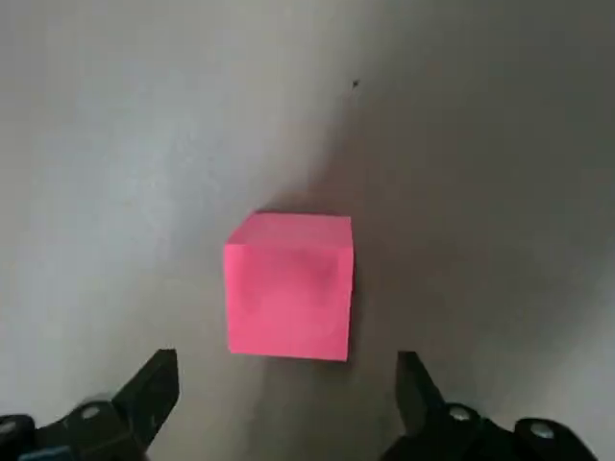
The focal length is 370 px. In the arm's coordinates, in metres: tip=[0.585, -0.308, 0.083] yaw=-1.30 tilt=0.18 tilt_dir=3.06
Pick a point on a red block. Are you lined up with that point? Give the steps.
Red block: pixel (289, 285)
Going straight down, the gripper lands at: (295, 327)
Offset right in the image ≈ -0.003 m
Offset up in the image ≈ 0.023 m
Image right, in the arm's axes = (cos(yaw), sin(yaw)) = (cos(-1.30), sin(-1.30)) = (0.267, -0.964)
Image up, in the arm's axes = (-sin(yaw), cos(yaw)) = (0.964, 0.267)
Move = offset right × image right + offset up × image up = -0.003 × (0.267, -0.964) + 0.023 × (0.964, 0.267) = (0.021, 0.009) m
Target = tip + move = (0.585, -0.308) + (0.021, 0.009) = (0.606, -0.299) m
Distance to move = √(0.021² + 0.009²) = 0.023 m
Lined up (within 0.02 m)? 0.023 ≥ 0.02, so no
